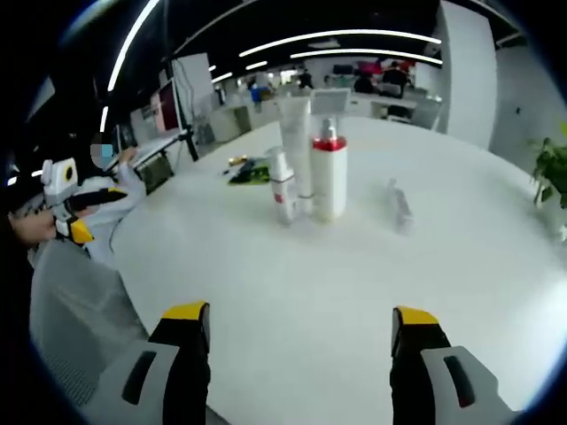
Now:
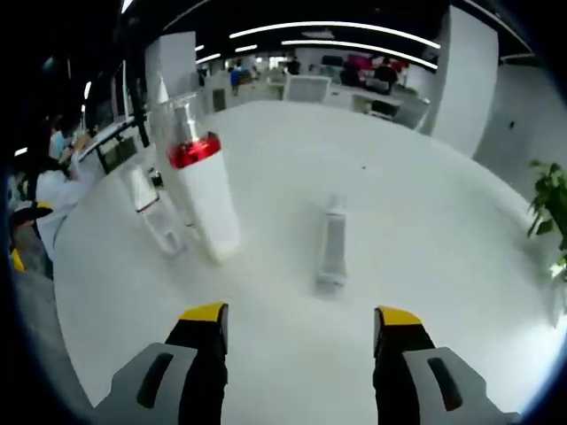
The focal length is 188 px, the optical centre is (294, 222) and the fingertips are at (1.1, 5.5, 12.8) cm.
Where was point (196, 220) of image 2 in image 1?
[327, 188]
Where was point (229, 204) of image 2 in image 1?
[345, 180]
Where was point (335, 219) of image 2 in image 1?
[397, 190]
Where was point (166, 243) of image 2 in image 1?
[290, 212]
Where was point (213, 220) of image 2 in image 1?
[336, 192]
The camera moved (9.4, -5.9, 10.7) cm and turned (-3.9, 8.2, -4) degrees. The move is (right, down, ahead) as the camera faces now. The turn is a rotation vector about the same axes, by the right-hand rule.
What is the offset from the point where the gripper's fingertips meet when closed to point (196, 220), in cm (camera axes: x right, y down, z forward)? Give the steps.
Same point in image 1: (327, 188)
Lens distortion: too large to triangulate
Depth ≈ 14.2 cm
Right of the camera ≈ -8.2 cm
Down from the camera ≈ -0.2 cm
Offset = (right, down, depth) - fingertips = (-8.2, -0.2, 14.2) - (1.1, 5.5, 12.8) = (-9.3, -5.7, 1.4) cm
Between the fingers? no
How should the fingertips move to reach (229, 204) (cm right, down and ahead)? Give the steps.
Same point in image 1: (345, 180)
Lens distortion: too large to triangulate
Depth ≈ 15.1 cm
Right of the camera ≈ -5.5 cm
Down from the camera ≈ -1.4 cm
Offset = (right, down, depth) - fingertips = (-5.5, -1.4, 15.1) - (1.1, 5.5, 12.8) = (-6.6, -6.9, 2.3) cm
Between the fingers? no
